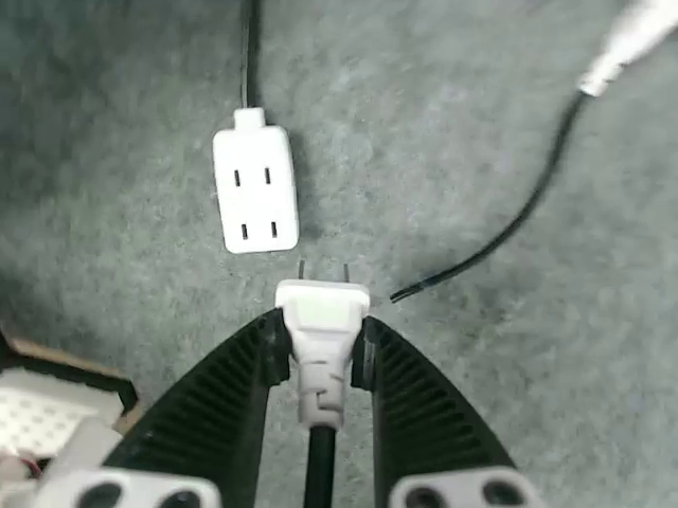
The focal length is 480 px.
Tell me how wide the outlet socket is. (Unit: cm) About 3.0 centimetres
What's the real length of the outlet socket, longest dimension? (Unit: cm) About 5.7 centimetres
What's the as-the-crow-flies distance from the outlet socket seen at [255, 191] to the two-prong plug seen at [320, 305]? (Unit: cm) About 7.8 centimetres
Which one is closer to the lens, the outlet socket or the two-prong plug, in this image? The two-prong plug
